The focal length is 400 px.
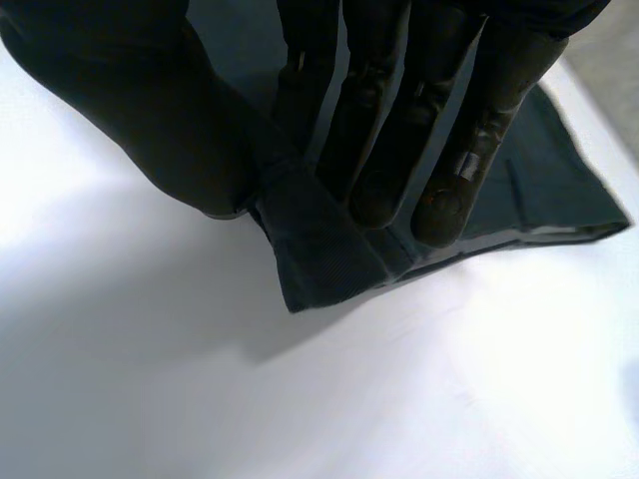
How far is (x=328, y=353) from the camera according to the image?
17.3 cm

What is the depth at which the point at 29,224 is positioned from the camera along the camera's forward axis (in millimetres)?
137

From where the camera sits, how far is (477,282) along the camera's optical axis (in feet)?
0.809

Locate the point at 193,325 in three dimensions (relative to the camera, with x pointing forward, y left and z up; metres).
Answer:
(0.149, 0.047, -0.034)

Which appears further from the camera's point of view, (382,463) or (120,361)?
(382,463)

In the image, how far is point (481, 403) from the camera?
205 millimetres

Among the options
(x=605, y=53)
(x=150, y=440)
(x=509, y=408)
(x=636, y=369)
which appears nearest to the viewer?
(x=150, y=440)

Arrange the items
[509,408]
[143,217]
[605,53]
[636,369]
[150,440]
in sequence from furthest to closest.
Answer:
[605,53]
[636,369]
[509,408]
[143,217]
[150,440]

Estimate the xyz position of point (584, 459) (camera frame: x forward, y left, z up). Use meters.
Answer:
(0.227, -0.157, -0.130)

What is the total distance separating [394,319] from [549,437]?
118 millimetres

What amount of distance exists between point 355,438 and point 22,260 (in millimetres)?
142

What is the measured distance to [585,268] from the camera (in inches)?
12.94

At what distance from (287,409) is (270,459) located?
0.060 feet

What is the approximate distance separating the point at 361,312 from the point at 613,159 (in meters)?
0.514

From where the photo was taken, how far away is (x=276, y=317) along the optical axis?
0.550ft

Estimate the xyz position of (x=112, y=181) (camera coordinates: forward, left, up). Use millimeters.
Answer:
(157, 82, 22)

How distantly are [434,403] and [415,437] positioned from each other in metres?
0.021

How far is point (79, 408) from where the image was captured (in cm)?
12.2

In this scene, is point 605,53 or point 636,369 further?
point 605,53

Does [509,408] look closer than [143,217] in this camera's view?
No

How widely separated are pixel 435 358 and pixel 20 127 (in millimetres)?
212

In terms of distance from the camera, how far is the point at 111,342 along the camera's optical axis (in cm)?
13.4

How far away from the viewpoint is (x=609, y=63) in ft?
1.844
